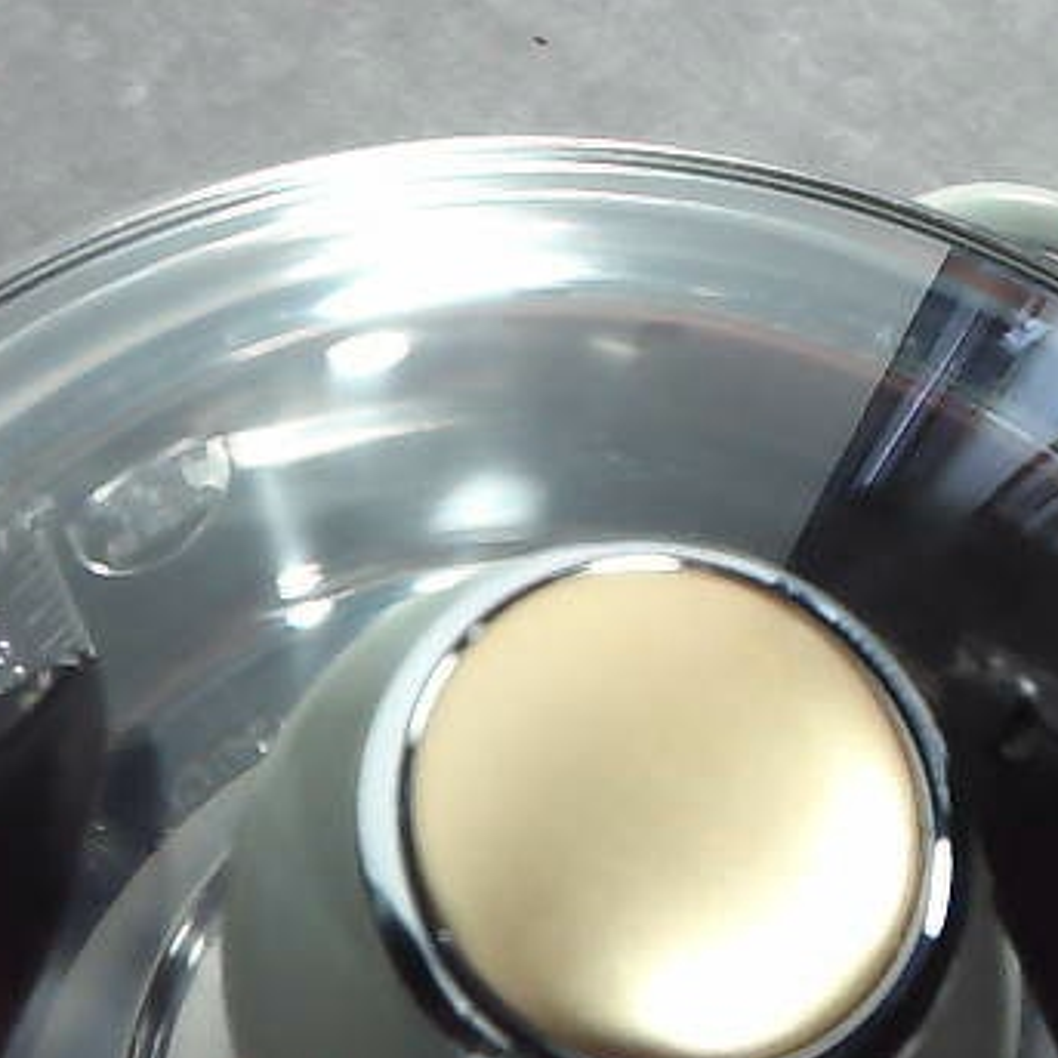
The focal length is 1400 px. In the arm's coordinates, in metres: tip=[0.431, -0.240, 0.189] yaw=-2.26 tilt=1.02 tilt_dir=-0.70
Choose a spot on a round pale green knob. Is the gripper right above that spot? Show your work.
Round pale green knob: at (664, 818)
Going straight down, the gripper lands at: (525, 691)
Error right in the picture ≈ 0.009 m
Error up in the picture ≈ -0.019 m
Picture right, in the arm's axes = (cos(yaw), sin(yaw)) = (cos(-2.26), sin(-2.26)) = (-0.636, -0.772)
Picture up, in the arm's axes = (-sin(yaw), cos(yaw)) = (0.772, -0.636)
Move = error right × picture right + error up × picture up = 0.009 × (-0.636, -0.772) + (-0.019) × (0.772, -0.636) = (-0.020, 0.005) m
Goal = tip + move = (0.431, -0.240) + (-0.020, 0.005) = (0.411, -0.235) m
Length of the move = √((-0.020)² + 0.005²) = 0.021 m
Lined up (within 0.02 m)? 0.021 ≥ 0.02, so no
